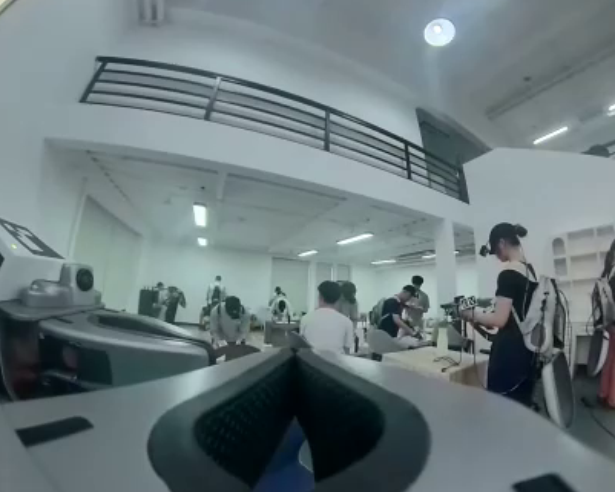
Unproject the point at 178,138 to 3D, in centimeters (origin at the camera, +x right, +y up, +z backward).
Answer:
(-147.3, 123.2, -228.9)

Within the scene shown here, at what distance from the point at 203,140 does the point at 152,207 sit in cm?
305.9

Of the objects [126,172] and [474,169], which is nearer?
[126,172]

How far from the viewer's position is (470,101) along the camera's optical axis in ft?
17.388

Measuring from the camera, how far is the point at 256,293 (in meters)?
7.591

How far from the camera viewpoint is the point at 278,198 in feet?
12.797

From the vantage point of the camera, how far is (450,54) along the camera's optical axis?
4020 mm

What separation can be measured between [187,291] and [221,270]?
4.219 ft

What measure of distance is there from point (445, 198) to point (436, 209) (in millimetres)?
416

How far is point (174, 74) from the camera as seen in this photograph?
2.563 metres

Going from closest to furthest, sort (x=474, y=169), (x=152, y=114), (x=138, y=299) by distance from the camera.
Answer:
1. (x=152, y=114)
2. (x=474, y=169)
3. (x=138, y=299)

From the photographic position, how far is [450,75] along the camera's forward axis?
460.2 centimetres

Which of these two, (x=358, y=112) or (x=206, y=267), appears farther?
(x=206, y=267)

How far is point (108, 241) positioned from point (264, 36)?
18.041 ft

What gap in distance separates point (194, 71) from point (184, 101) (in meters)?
0.551

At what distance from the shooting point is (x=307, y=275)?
7733 mm

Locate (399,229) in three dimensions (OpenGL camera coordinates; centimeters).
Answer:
(221.3, 39.6, -538.9)

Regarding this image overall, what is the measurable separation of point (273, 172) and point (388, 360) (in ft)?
7.741

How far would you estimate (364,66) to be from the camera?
393.1 centimetres

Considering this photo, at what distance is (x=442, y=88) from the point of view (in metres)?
4.838

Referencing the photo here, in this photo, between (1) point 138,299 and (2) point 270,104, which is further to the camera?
(1) point 138,299

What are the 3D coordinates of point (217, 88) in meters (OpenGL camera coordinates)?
(-1.227, 2.173, -2.667)

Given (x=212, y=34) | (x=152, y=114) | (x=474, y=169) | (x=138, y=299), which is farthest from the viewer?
(x=138, y=299)
